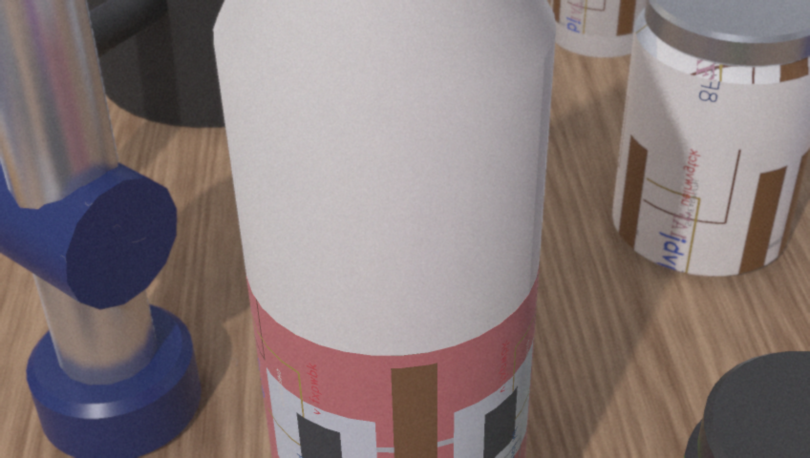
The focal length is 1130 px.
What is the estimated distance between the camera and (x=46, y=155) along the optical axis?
1.295 feet

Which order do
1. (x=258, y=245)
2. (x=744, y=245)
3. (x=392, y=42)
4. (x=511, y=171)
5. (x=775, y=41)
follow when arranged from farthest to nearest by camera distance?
(x=744, y=245)
(x=775, y=41)
(x=258, y=245)
(x=511, y=171)
(x=392, y=42)

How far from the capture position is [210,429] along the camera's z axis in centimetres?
49.2

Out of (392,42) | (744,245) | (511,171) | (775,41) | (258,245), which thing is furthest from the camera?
(744,245)

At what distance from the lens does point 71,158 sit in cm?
39.9

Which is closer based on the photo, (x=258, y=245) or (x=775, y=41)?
(x=258, y=245)

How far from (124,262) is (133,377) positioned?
0.065 metres

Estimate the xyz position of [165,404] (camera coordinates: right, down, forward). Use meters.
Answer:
(-0.099, 0.073, 0.470)

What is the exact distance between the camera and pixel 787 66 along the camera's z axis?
0.490 m

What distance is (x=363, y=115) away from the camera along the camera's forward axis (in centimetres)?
25.9

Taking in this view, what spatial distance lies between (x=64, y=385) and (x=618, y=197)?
283mm

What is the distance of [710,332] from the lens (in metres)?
0.533

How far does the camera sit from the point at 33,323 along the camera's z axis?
21.51 inches

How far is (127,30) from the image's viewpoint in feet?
1.922

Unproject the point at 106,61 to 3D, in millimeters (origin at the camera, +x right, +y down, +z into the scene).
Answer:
(-179, -100, 679)

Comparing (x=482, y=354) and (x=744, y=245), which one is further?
(x=744, y=245)

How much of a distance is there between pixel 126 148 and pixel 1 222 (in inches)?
9.70

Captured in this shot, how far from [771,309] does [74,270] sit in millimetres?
326

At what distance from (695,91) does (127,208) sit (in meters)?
0.249

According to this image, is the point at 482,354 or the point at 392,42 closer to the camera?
the point at 392,42

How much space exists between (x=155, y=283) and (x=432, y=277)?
1.007 ft

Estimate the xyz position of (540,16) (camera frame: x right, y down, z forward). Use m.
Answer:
(0.033, -0.052, 0.279)

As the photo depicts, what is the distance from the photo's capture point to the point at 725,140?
1.663 ft
